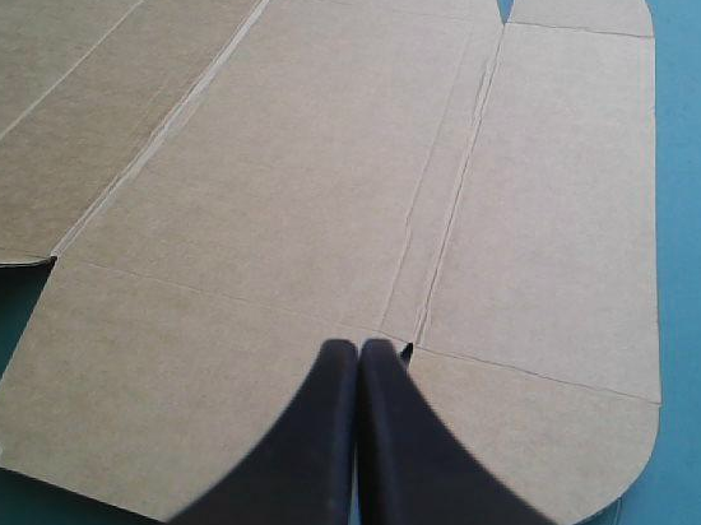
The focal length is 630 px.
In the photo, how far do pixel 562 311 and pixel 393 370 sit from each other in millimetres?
203

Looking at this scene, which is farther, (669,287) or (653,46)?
(653,46)

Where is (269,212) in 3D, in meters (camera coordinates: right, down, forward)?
(-0.043, -0.027, 0.333)

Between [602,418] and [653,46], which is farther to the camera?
[653,46]

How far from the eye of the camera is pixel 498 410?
0.852ft

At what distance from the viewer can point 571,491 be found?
0.240m

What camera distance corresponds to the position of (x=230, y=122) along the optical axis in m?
0.382

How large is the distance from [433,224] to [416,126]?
0.081m

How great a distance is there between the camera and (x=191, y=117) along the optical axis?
0.386 meters

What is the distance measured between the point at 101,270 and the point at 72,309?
0.077 ft

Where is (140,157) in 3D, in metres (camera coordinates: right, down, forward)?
(-0.122, -0.061, 0.364)

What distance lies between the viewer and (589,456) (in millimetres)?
247

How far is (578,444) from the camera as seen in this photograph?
0.822 ft

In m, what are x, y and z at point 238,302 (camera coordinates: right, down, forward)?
(-0.052, 0.019, 0.297)

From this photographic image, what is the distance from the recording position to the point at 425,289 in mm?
298

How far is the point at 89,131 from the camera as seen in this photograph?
14.96 inches

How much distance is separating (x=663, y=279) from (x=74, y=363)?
0.884 feet

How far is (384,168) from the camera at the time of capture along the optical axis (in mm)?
350

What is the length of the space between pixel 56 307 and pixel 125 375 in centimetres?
5.4

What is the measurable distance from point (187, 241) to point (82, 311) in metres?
0.059
